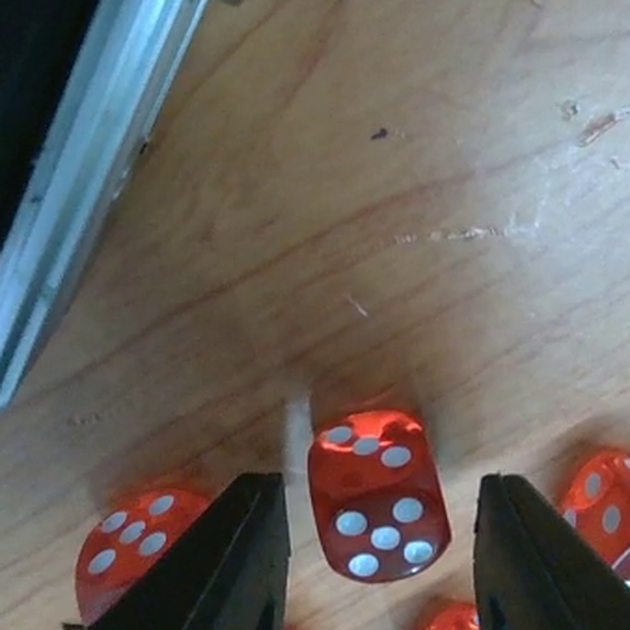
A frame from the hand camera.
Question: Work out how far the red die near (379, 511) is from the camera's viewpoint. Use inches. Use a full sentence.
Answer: The camera depth at the red die near (379, 511) is 3.4 inches.

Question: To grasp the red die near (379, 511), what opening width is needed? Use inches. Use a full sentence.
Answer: A gripper closing on the red die near (379, 511) needs an opening of about 0.6 inches.

